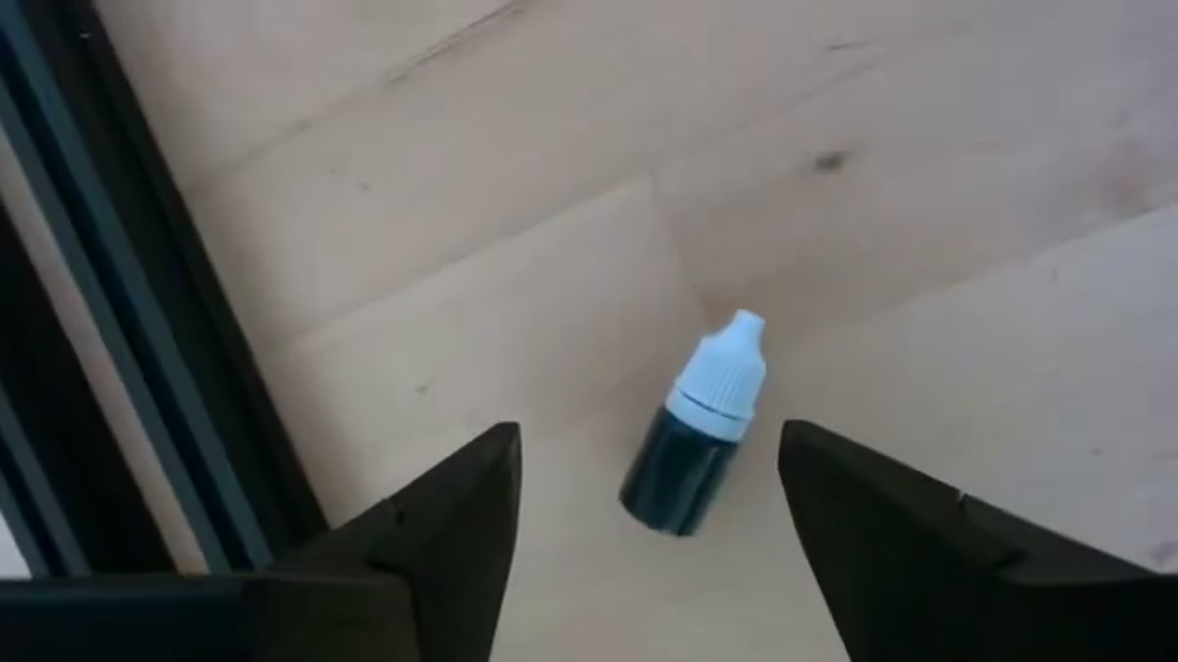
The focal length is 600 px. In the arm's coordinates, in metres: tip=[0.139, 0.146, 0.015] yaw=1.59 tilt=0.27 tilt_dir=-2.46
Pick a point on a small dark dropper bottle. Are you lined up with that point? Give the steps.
Small dark dropper bottle: pixel (694, 451)
Going straight down, the gripper lands at: (659, 400)
Gap right in the image ≈ 0.009 m
Gap up in the image ≈ -0.011 m
Image right, in the arm's axes = (cos(yaw), sin(yaw)) = (cos(1.59), sin(1.59)) = (-0.019, 1.000)
Image up, in the arm's axes = (-sin(yaw), cos(yaw)) = (-1.000, -0.019)
Move = gap right · image right + gap up · image up = 0.009 · (-0.019, 1.000) + (-0.011) · (-1.000, -0.019) = (0.011, 0.009) m
Target = tip + move = (0.139, 0.146) + (0.011, 0.009) = (0.150, 0.155) m
Length of the move = √(0.011² + 0.009²) = 0.014 m
Lined up (within 0.02 m)? 0.014 < 0.02, so yes
